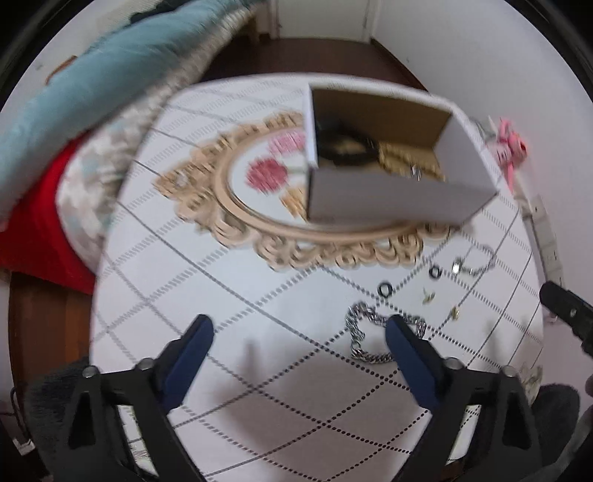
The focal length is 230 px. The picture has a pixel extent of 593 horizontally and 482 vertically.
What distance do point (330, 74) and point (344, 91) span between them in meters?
1.303

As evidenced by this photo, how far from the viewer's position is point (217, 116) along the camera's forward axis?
265 mm

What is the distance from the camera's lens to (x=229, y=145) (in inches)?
9.53

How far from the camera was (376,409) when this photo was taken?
0.487ft

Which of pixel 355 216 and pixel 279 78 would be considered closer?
pixel 355 216

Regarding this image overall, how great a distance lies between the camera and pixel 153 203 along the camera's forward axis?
0.699 feet

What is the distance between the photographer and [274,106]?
270mm

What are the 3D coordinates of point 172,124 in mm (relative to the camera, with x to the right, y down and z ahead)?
(-187, -190, 263)

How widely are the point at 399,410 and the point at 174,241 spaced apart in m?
0.259

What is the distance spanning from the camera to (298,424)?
0.474 ft

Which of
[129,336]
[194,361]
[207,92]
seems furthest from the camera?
[207,92]

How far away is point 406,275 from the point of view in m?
0.189

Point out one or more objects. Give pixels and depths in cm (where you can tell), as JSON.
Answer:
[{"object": "tabletop", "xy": [230, 333], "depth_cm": 17.1}, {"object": "thin silver chain", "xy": [478, 259]}, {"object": "heavy silver chain", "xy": [365, 337]}]

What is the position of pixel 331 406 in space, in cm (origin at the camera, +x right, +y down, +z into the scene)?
(2.7, 12.3, 15.1)

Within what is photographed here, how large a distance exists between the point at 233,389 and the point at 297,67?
1.616 meters

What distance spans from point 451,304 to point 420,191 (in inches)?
4.46

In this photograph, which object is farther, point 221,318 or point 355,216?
point 355,216

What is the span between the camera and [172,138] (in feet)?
0.823
